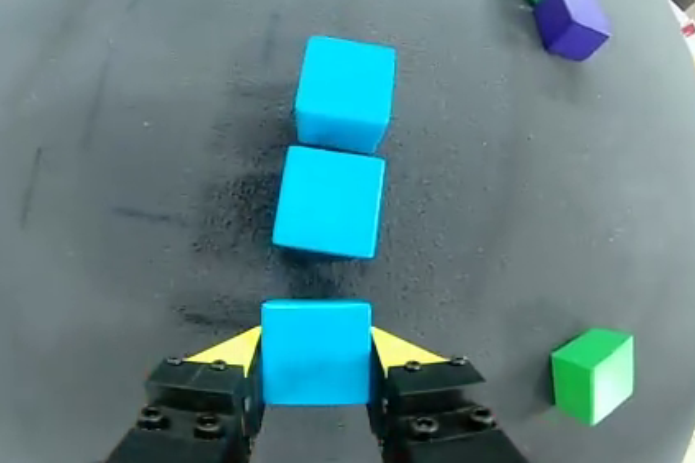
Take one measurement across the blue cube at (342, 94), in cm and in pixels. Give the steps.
True span ≈ 3.0 cm
Opposite edges: (297, 87), (390, 102)
Apparent span = sqrt((390 - 297)^2 + (102 - 87)^2) = 94 px
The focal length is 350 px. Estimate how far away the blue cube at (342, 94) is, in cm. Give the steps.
Depth = focal length * true span / apparent span = 350 * 3.0 / 94 = 11.2 cm
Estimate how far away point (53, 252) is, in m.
0.127
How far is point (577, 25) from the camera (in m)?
0.118
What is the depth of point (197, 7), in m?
0.149
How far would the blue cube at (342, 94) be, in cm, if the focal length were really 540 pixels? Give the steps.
Depth = focal length * true span / apparent span = 540 * 3.0 / 94 = 17.2 cm
